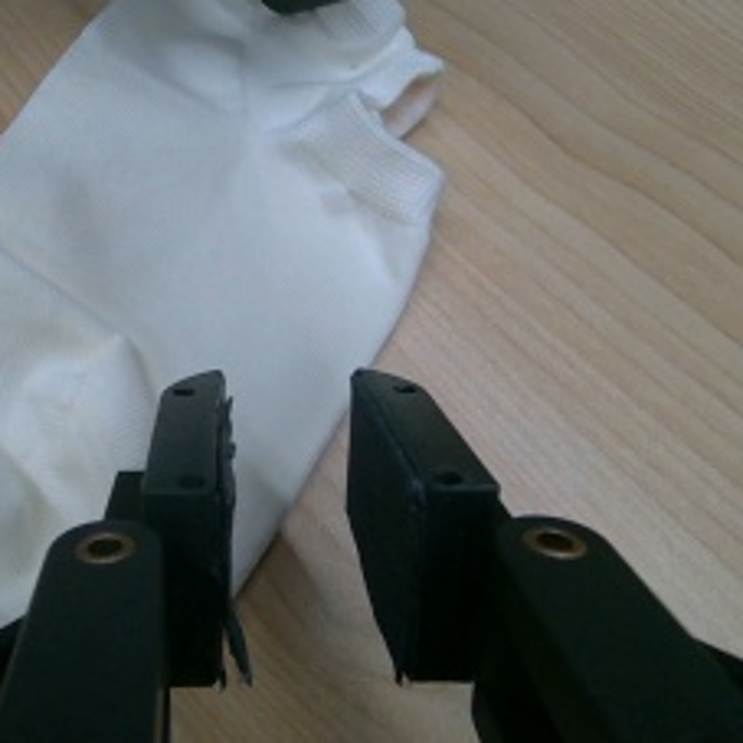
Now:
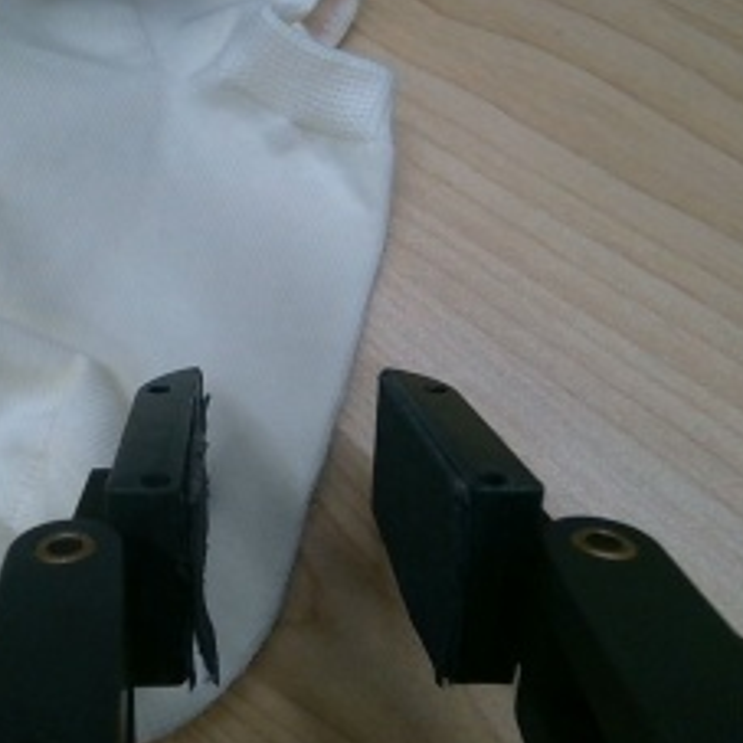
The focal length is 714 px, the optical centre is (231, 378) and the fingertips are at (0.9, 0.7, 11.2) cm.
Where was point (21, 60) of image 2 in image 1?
[133, 80]
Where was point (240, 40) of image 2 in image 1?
[323, 113]
